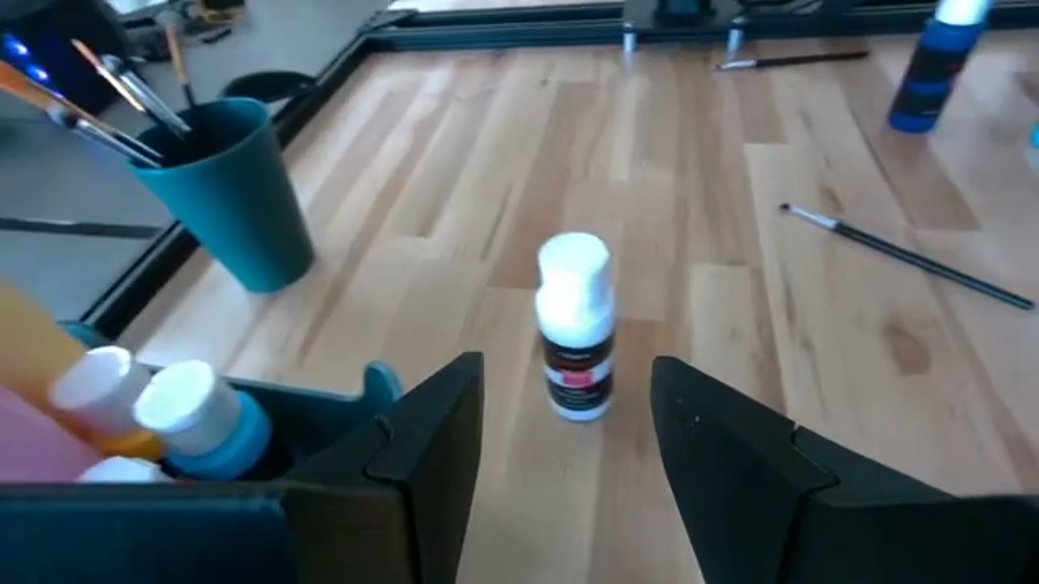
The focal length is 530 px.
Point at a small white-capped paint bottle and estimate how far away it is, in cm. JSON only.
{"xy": [575, 292], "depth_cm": 20.4}
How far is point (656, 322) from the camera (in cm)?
30.5
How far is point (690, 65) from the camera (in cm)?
52.0
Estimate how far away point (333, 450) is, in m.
0.07
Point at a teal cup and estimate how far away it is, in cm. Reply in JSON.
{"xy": [221, 185], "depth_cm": 29.0}
